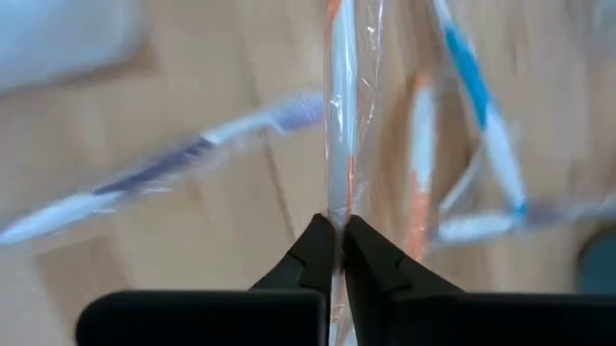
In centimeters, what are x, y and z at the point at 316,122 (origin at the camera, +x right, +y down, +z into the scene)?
(0.4, -2.9, 17.6)

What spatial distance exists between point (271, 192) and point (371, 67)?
0.294 feet

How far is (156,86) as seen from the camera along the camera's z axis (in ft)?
0.516

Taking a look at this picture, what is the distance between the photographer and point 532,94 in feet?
0.664

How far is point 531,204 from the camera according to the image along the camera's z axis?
21.5 centimetres

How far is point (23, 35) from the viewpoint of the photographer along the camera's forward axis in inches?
5.57

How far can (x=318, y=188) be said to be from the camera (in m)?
0.182

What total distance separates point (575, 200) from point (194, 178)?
25.9cm

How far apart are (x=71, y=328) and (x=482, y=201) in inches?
10.06

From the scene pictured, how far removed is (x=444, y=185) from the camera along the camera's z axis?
0.198 m

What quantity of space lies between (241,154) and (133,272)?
87 millimetres

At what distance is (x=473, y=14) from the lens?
186mm

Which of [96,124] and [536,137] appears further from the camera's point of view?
[536,137]

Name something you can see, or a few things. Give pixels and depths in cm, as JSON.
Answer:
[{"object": "orange-and-white toothbrush", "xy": [339, 125], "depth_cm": 17.0}]

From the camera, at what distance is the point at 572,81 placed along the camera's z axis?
0.207 meters

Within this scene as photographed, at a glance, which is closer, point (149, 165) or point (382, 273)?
point (382, 273)

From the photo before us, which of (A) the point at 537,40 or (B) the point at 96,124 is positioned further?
(A) the point at 537,40

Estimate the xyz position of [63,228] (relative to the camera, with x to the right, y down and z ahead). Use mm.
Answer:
(-126, 28, 159)
